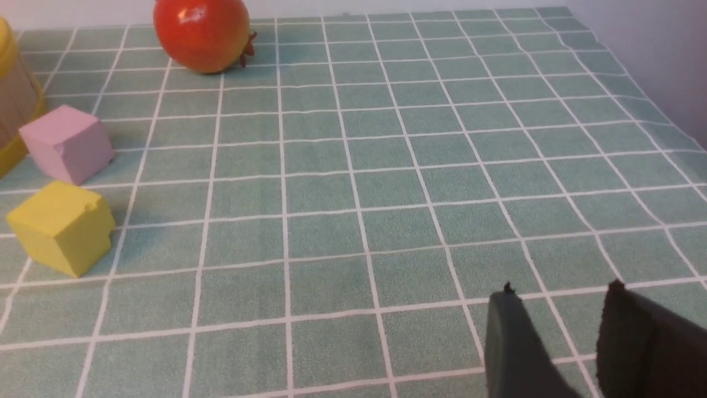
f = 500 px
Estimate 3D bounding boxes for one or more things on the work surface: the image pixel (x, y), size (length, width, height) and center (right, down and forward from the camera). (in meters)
yellow cube: [65, 228], [0.038, 0.036, 0.034], [-0.160, 0.019, 0.282] m

